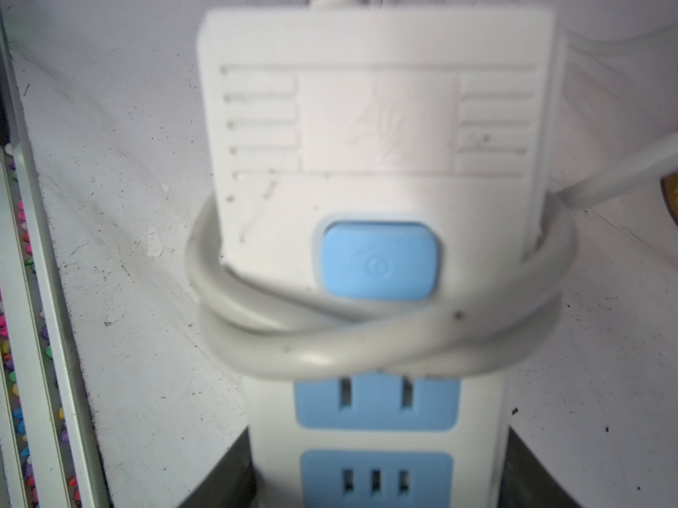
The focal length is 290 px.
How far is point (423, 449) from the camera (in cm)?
6.3
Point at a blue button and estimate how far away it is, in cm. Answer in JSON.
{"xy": [379, 261], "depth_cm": 5.3}
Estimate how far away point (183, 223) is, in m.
0.253
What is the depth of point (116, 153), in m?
0.260
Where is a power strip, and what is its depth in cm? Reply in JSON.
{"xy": [377, 132], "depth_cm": 4.8}
